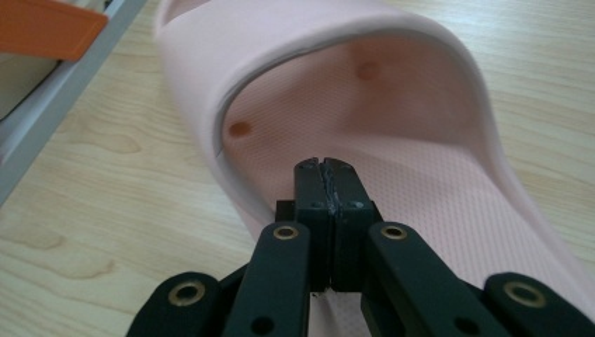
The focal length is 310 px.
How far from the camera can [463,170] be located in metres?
0.126

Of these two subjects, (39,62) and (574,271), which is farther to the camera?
(39,62)

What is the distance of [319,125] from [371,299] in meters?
0.100

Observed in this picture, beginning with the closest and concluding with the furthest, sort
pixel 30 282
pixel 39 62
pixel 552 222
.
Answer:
pixel 552 222, pixel 30 282, pixel 39 62

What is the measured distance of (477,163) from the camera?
0.127m

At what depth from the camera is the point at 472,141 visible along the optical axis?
0.129 m

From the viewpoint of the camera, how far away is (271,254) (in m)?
0.065

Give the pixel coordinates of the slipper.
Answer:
[423,91]

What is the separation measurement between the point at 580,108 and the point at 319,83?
0.401 ft

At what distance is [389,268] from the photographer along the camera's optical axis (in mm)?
62

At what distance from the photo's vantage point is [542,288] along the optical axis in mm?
57

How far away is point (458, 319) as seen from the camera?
4.8 cm

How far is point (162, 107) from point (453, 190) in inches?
6.27

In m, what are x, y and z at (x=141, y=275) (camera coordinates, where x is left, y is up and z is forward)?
(0.072, -0.050, 0.141)

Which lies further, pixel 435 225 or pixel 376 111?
pixel 376 111

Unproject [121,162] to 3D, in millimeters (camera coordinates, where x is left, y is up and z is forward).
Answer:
(97, 3, 167)

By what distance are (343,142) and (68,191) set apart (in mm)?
150

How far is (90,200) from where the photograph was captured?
0.161 meters
